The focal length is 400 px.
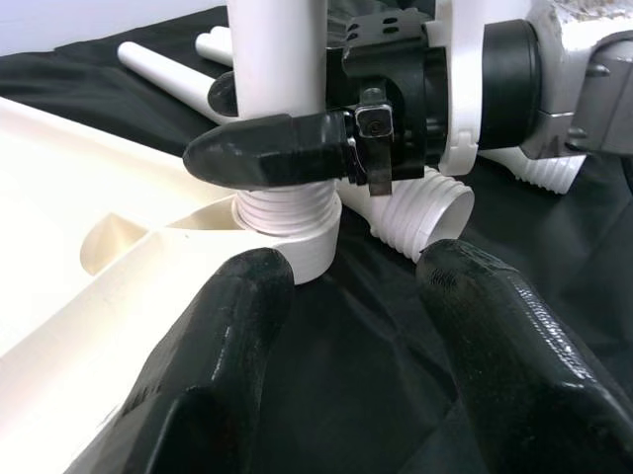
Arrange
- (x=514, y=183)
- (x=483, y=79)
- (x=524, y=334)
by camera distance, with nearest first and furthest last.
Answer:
(x=524, y=334) < (x=483, y=79) < (x=514, y=183)

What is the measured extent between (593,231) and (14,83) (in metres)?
0.465

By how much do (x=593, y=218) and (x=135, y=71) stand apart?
0.406 m

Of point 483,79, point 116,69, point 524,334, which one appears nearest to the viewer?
point 524,334

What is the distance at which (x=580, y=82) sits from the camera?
0.411ft

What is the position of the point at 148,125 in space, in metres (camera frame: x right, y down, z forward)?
(-0.134, -0.085, 0.307)

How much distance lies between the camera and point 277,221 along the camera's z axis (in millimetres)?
175

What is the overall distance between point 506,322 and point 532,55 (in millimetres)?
105

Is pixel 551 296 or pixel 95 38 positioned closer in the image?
pixel 551 296

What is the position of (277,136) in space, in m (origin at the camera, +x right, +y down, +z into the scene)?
(-0.015, -0.033, 0.135)

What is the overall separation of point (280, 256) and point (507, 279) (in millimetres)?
49

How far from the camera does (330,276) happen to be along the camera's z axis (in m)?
0.205

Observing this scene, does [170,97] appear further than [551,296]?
Yes

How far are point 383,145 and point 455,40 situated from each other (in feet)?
0.131

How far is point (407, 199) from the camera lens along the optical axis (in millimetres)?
201

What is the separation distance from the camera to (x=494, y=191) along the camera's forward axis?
0.278m

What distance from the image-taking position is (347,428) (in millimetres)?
146

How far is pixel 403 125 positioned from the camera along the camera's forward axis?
0.139 metres

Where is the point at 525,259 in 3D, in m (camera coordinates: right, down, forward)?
(0.115, 0.013, 0.226)

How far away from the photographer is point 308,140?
5.26 inches

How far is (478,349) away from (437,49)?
0.105 meters

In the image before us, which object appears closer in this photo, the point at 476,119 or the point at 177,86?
the point at 476,119

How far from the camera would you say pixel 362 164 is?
0.141 metres
